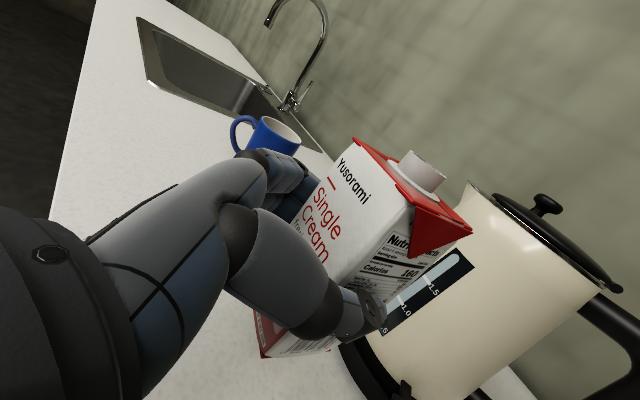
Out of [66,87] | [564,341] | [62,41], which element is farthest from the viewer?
[62,41]

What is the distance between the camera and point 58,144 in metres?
1.376

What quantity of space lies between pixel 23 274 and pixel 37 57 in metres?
2.924

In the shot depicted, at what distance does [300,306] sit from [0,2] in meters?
3.775

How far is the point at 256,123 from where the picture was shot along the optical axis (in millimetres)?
416

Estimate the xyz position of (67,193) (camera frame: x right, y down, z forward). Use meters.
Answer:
(-0.229, -0.006, 0.227)

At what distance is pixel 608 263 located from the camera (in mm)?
402

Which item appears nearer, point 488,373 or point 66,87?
point 488,373

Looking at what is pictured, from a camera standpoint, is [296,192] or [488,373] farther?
[488,373]

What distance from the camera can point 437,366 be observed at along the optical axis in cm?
22.5

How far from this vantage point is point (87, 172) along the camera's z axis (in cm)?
25.6

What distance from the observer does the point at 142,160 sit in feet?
1.035

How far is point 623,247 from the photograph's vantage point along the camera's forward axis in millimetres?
394

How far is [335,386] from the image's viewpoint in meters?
0.236

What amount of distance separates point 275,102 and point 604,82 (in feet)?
2.960

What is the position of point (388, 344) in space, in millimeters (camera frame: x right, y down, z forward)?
(67, 141, 244)

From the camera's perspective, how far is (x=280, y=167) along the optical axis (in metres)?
0.123

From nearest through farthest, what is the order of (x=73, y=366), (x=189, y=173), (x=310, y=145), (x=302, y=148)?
(x=73, y=366) < (x=189, y=173) < (x=302, y=148) < (x=310, y=145)

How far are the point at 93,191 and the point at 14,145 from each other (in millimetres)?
1628

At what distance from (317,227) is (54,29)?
361.3 centimetres

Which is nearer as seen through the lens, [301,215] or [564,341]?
[301,215]

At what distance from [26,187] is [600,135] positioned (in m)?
1.905

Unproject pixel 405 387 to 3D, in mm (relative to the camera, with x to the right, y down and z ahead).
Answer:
(79, 172, 230)
